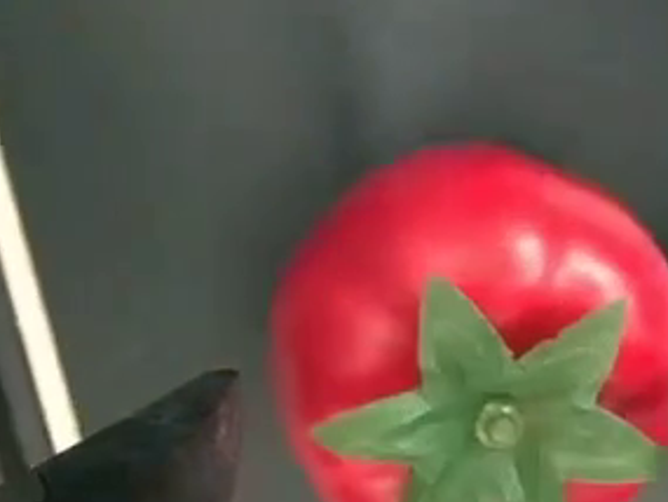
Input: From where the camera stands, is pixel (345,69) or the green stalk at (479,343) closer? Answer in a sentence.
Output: Of pixel (345,69) and the green stalk at (479,343), the one in front from the camera's view is the green stalk at (479,343).
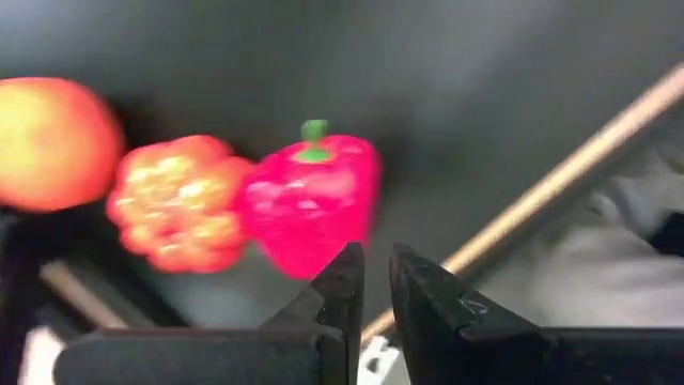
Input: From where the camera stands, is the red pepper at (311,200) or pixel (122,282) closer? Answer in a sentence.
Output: Of the red pepper at (311,200) and pixel (122,282), the one in front from the camera's view is the red pepper at (311,200).
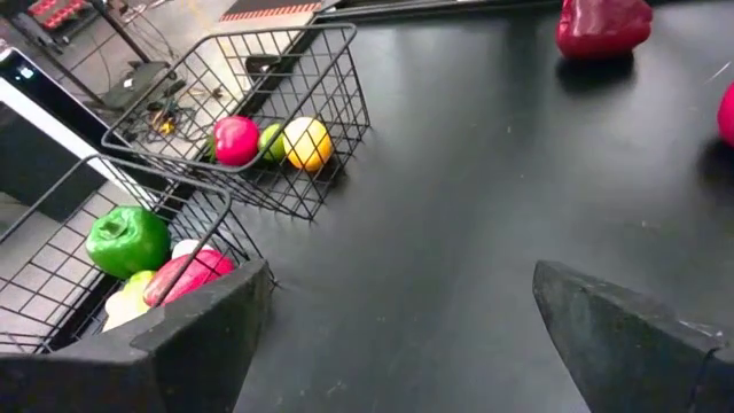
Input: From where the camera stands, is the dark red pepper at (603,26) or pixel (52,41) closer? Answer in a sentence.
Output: Of the dark red pepper at (603,26) and pixel (52,41), the one in front from the camera's view is the dark red pepper at (603,26).
